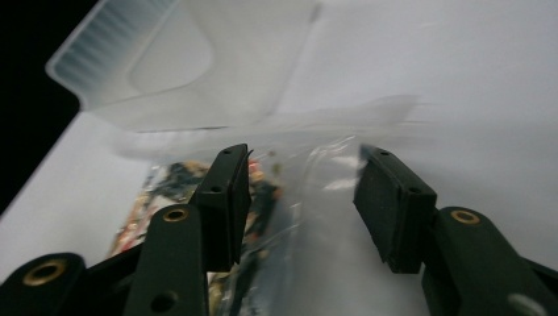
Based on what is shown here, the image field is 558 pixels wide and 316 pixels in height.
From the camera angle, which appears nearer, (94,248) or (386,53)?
(386,53)

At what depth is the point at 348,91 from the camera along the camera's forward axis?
15.5 centimetres

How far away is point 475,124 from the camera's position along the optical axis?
10.8cm

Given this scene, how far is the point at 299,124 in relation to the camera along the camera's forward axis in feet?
0.536

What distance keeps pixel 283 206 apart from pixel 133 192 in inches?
6.56

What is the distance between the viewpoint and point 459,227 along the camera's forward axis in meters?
0.063

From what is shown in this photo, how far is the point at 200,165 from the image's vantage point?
0.625ft

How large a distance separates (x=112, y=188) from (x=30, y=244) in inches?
5.77

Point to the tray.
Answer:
(163, 59)

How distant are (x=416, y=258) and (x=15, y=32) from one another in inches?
48.88

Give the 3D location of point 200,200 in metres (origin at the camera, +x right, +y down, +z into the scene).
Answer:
(-0.020, 0.011, 0.075)

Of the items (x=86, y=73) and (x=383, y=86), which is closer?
(x=383, y=86)

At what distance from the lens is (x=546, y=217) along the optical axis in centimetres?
8.4

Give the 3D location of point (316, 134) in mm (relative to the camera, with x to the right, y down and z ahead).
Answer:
(20, -12, 148)

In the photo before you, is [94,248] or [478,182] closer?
[478,182]

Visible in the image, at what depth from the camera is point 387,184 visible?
0.257ft

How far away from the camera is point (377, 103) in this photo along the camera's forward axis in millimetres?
140

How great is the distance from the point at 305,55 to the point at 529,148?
135 millimetres
